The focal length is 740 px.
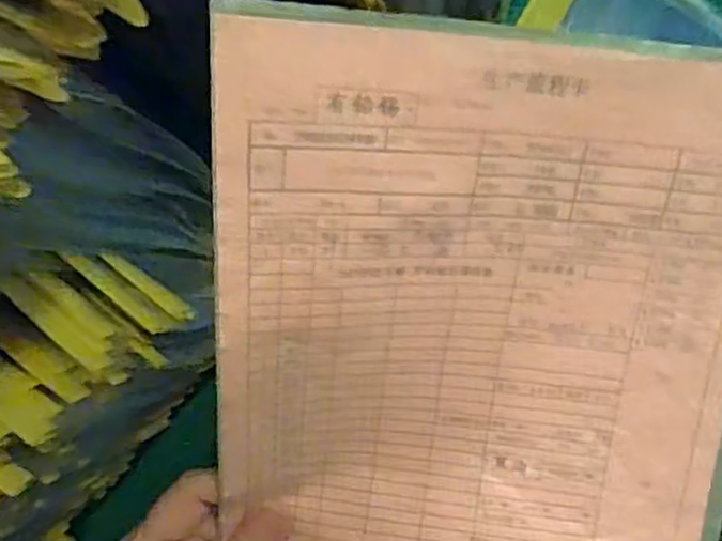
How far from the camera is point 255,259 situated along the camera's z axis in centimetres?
25.8

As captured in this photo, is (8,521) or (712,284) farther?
(8,521)

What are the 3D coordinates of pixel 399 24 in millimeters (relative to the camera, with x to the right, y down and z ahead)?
(13, -75, 239)

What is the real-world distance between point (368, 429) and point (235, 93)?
0.147 metres

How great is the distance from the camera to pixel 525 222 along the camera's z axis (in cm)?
27.3

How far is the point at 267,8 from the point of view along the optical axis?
0.226 meters

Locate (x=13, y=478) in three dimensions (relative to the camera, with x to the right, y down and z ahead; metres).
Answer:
(-0.251, 0.153, 0.541)

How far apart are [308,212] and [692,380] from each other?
0.169 m

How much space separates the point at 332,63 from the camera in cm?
23.7

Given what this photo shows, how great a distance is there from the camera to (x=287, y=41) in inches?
9.12

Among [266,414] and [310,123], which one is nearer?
[310,123]

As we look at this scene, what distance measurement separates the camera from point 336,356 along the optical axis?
285 millimetres

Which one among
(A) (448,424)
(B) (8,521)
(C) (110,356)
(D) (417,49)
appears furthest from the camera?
(B) (8,521)

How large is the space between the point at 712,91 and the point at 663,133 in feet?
0.067

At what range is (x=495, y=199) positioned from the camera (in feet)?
0.880

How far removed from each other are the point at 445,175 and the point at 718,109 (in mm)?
99

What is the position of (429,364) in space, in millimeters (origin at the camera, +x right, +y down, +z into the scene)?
(28, 39, 296)

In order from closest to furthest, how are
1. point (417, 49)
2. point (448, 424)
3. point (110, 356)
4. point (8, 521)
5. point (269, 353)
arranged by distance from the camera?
1. point (417, 49)
2. point (269, 353)
3. point (448, 424)
4. point (110, 356)
5. point (8, 521)

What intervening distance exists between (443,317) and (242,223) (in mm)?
87

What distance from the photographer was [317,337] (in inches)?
10.97

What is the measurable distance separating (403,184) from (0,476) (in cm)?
42.3

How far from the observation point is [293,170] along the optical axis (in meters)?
0.246

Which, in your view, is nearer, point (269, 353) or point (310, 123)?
point (310, 123)
